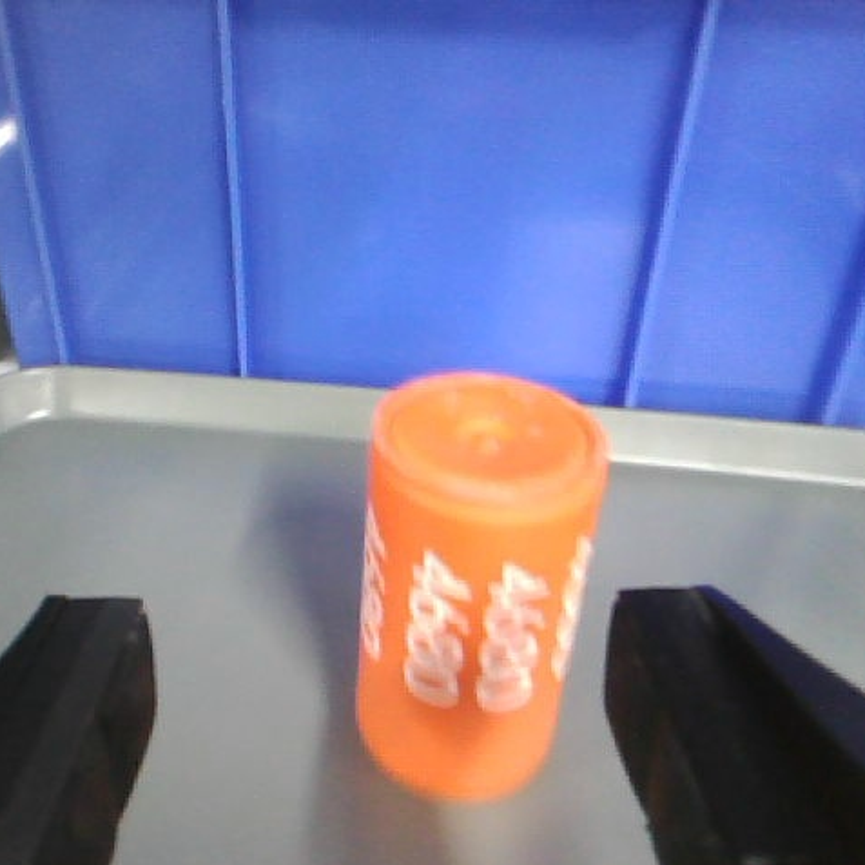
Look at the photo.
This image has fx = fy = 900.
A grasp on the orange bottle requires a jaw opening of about 0.044 m.
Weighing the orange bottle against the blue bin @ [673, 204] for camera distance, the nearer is the orange bottle.
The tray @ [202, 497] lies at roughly 0.291 m from the camera.
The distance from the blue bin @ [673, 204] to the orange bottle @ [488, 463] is 0.159 m.
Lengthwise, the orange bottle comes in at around 0.093 m.
